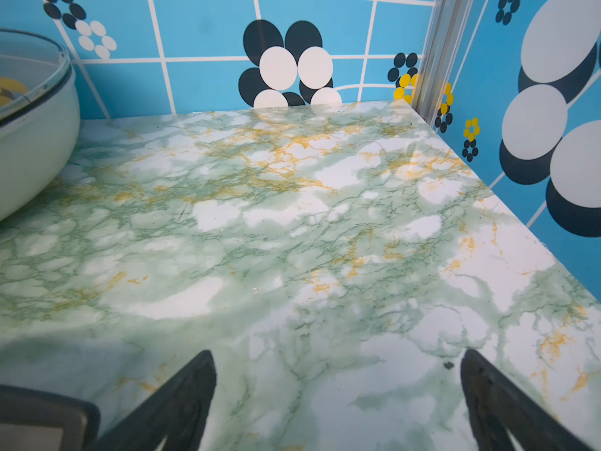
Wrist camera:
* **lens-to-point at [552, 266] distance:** 20.1 cm
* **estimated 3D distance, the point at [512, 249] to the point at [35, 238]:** 43.0 cm
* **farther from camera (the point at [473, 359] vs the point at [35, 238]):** The point at [35, 238]
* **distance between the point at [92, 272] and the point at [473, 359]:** 26.5 cm
